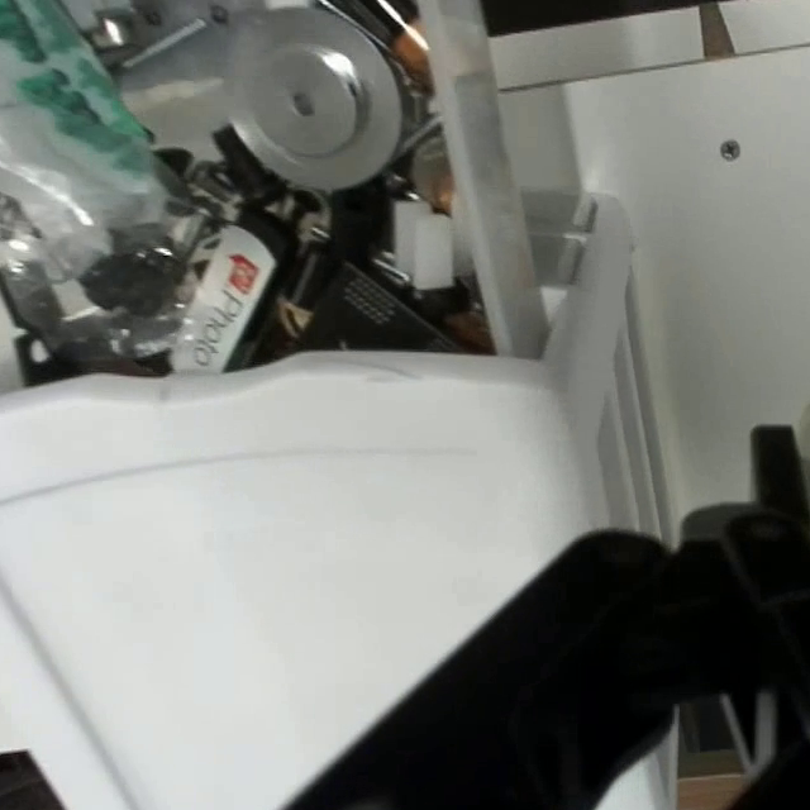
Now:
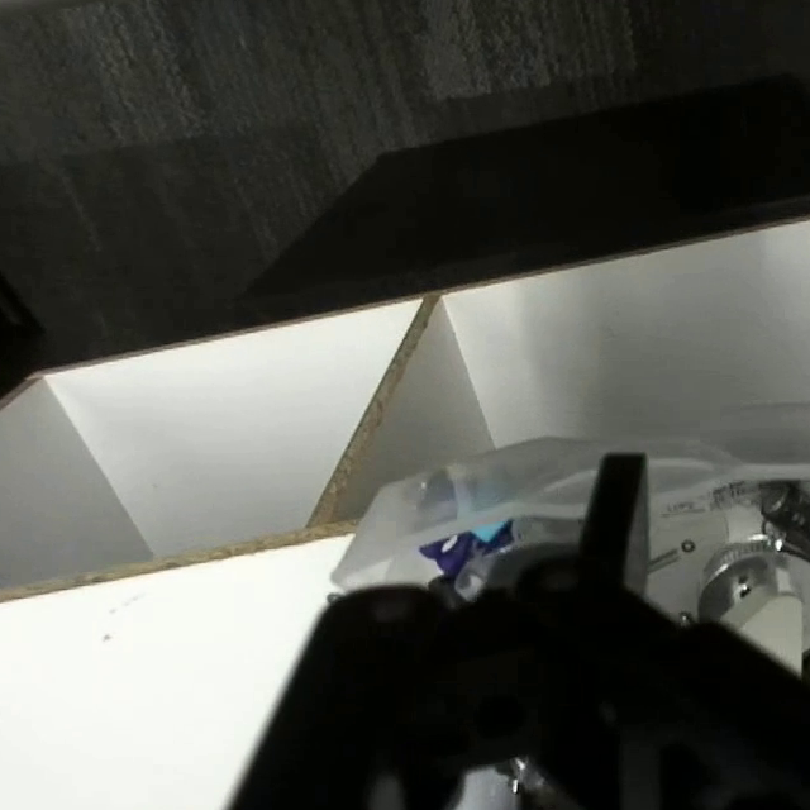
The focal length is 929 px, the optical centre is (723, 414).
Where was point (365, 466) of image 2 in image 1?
hidden
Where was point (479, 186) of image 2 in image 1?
hidden
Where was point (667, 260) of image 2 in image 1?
[523, 44]
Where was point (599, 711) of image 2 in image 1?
on the gripper
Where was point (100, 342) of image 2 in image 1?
hidden
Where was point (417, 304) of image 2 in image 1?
hidden
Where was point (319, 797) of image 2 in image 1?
on the gripper
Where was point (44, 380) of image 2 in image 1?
out of view
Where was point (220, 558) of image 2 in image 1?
out of view
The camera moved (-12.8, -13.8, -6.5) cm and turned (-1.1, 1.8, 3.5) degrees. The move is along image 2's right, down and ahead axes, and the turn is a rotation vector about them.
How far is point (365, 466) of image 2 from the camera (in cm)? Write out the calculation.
Same point in image 1: hidden, so can't triangulate
Estimated depth ≈ 48.1 cm
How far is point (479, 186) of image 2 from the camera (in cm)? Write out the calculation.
Same point in image 1: hidden, so can't triangulate
Estimated depth ≈ 88.1 cm
